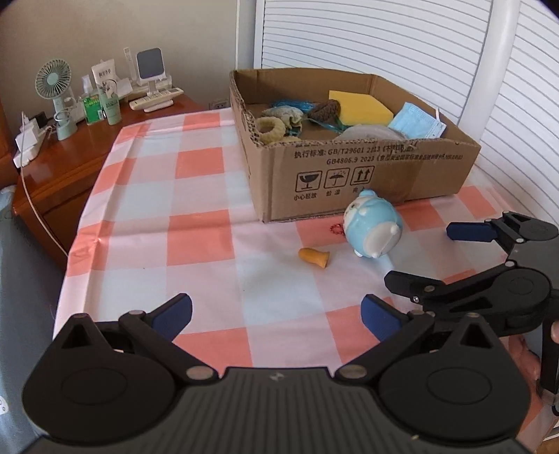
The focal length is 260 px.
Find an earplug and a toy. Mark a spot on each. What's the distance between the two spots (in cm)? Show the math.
Earplug: pixel (314, 257), depth ≈ 19.1 cm
Toy: pixel (371, 228), depth ≈ 17.3 cm
Offset in the image plane ≈ 4.4 cm
Depth offset = 19.1 - 17.3 = 1.8 cm
Total distance = sqrt(offset in the image plane^2 + depth offset^2) = sqrt(4.4^2 + 1.8^2) = 4.8 cm
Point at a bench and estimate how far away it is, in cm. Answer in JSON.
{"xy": [195, 195], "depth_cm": 24.0}
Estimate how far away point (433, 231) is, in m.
0.227
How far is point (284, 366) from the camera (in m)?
0.146
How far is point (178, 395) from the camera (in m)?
0.048
